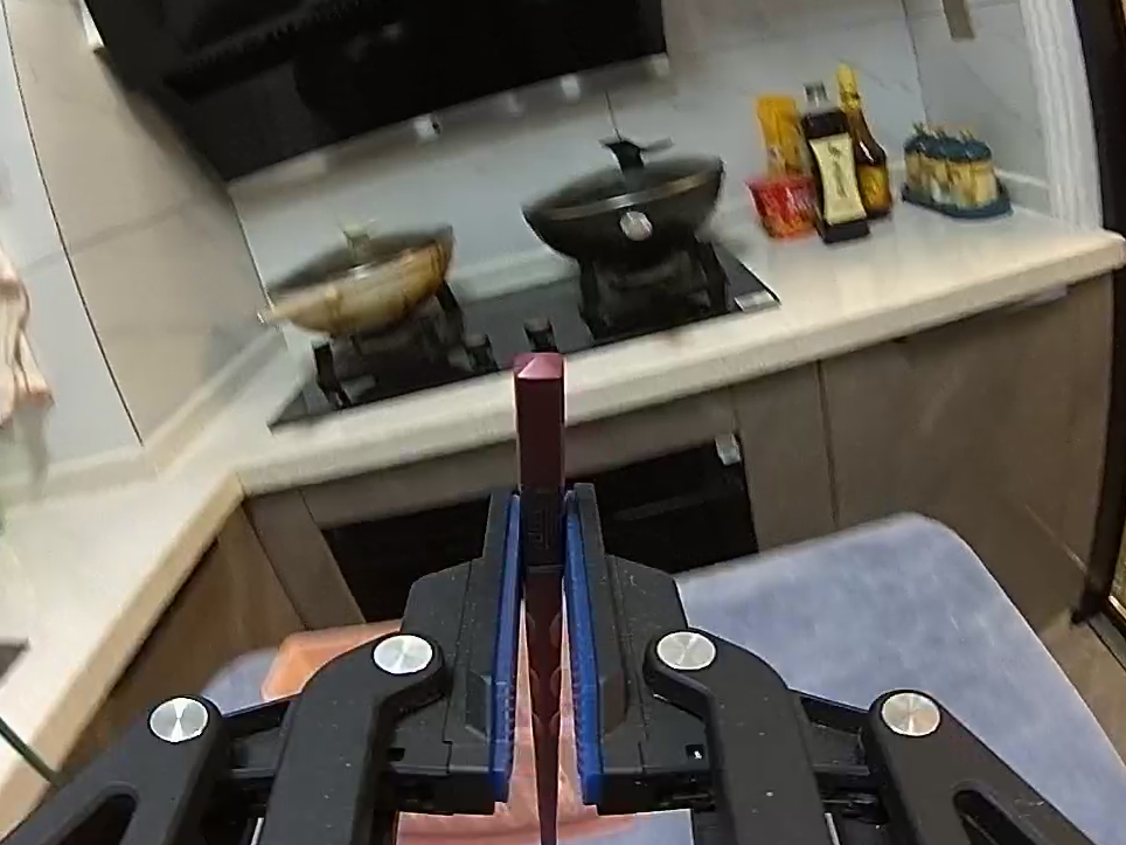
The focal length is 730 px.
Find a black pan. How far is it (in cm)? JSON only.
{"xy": [627, 216], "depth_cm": 98.5}
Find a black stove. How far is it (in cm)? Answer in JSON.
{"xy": [679, 290], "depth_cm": 109.4}
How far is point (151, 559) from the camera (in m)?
0.718
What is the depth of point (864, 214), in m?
1.111
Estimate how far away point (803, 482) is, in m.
0.937
